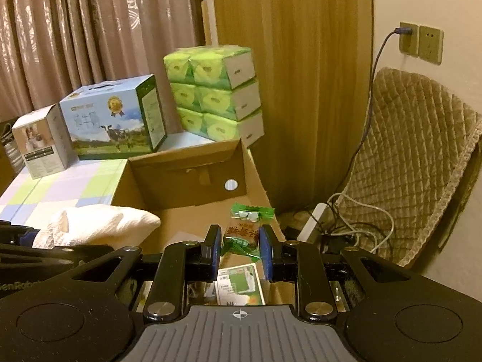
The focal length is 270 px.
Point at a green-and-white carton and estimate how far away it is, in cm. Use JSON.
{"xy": [239, 283], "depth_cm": 31.1}
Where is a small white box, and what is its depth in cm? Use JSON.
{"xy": [43, 146], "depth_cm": 63.6}
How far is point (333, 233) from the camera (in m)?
0.805
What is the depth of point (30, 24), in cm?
111.3
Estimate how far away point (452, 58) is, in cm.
43.8
